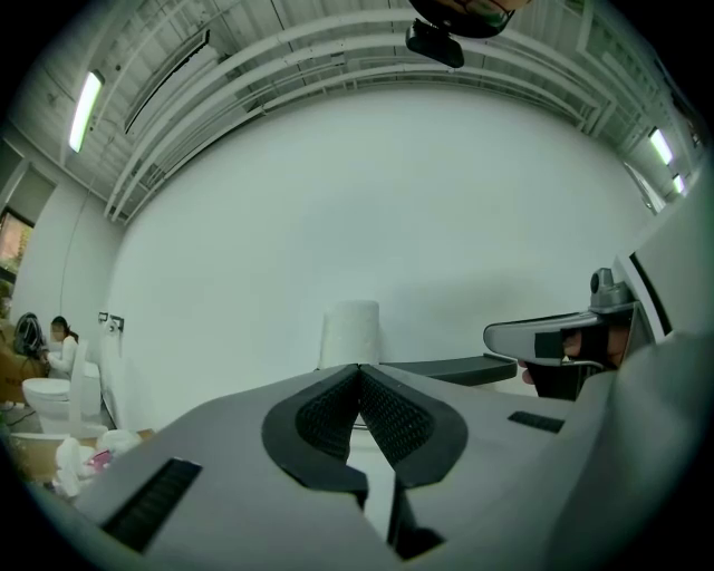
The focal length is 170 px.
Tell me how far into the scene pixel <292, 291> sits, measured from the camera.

375 millimeters.

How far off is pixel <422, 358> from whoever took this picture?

287 millimeters.

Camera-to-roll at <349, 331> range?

216 millimeters.

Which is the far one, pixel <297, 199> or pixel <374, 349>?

Pixel <297, 199>.

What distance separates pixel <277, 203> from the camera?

482 millimeters.

